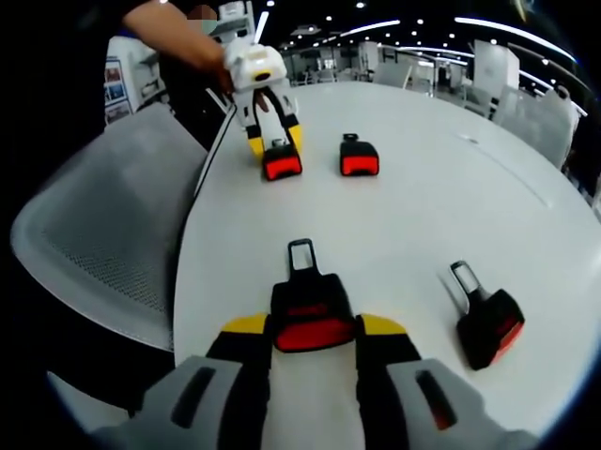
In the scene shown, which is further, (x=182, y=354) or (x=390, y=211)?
(x=390, y=211)

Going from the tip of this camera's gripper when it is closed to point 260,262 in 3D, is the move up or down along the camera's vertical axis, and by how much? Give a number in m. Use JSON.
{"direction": "up", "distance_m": 0.033}

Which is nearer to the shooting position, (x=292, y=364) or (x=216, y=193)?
(x=292, y=364)

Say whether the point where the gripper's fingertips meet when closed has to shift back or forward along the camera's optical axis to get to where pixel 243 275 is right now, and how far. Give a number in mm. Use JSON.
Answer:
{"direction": "forward", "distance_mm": 36}

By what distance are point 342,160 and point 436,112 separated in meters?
0.629

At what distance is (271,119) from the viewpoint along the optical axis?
52.4cm

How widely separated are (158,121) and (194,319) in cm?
37.5

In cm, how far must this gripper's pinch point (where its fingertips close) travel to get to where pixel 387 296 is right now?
5.7

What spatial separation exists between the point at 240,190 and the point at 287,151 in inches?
3.25

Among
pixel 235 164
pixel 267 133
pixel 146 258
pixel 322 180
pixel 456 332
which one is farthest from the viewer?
pixel 267 133

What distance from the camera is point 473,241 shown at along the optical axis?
14.9 cm

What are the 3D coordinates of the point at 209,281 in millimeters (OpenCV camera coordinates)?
(-88, 47, 159)

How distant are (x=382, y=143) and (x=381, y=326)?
318mm

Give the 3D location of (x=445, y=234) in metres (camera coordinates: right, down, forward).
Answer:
(0.136, 0.006, 0.161)

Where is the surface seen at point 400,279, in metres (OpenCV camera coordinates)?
(0.073, 0.040, 0.140)

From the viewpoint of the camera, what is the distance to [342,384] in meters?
0.093

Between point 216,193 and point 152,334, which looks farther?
point 216,193

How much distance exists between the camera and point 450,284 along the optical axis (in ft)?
0.415

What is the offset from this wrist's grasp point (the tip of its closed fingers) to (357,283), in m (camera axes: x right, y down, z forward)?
(0.034, -0.020, 0.018)

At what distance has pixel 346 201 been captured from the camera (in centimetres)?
21.2

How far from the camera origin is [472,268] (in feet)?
0.427

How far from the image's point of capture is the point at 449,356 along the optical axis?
0.088 m

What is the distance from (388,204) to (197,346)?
22.4 centimetres

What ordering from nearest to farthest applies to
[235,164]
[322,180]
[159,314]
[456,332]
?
[456,332] → [159,314] → [322,180] → [235,164]

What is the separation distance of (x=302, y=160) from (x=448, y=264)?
241 millimetres

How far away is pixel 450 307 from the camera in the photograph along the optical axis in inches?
4.46

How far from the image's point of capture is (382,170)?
0.250m
